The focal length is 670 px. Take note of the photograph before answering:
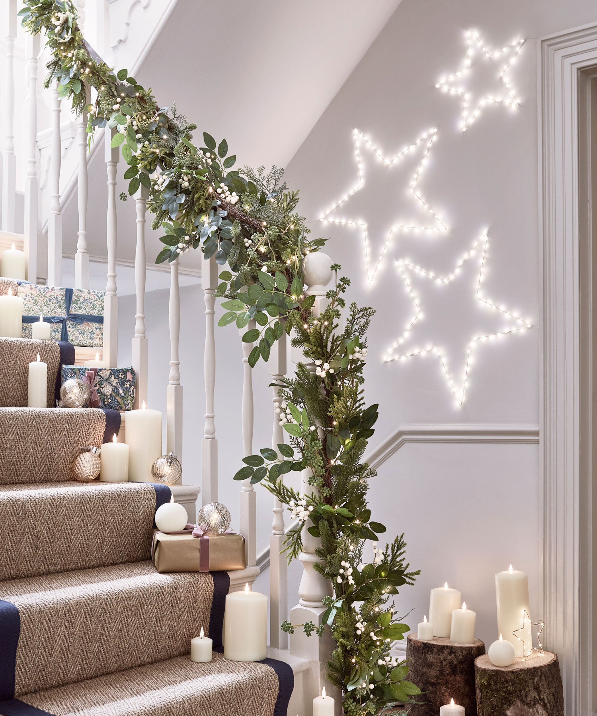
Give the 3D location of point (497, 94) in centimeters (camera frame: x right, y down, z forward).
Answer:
(73, -97, 246)

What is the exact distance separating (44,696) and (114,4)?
235 cm

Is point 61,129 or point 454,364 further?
point 61,129

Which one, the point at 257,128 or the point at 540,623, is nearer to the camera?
the point at 540,623

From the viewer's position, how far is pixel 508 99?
2.43 metres

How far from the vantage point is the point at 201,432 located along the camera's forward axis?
3662 mm

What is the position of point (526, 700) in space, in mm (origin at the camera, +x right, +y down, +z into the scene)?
(638, 959, 1870)

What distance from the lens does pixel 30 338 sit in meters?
1.80

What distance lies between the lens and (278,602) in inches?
58.9

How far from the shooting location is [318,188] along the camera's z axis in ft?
9.69

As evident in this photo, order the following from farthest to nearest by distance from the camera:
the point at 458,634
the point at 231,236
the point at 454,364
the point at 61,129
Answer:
1. the point at 61,129
2. the point at 454,364
3. the point at 458,634
4. the point at 231,236

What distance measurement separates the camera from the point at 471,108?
252 cm

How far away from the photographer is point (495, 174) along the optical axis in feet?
8.02

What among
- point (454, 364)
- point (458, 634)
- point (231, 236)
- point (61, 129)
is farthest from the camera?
point (61, 129)

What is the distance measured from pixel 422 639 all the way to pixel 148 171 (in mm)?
1594

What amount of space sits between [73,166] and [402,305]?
142 cm

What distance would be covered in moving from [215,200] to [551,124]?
1389 millimetres

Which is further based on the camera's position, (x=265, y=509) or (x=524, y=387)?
(x=265, y=509)

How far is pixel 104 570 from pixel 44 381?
52cm

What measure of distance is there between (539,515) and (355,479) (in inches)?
43.4

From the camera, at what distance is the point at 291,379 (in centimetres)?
144

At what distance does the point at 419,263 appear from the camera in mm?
2611

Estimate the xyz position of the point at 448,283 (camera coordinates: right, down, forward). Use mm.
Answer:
(568, -281, 2525)
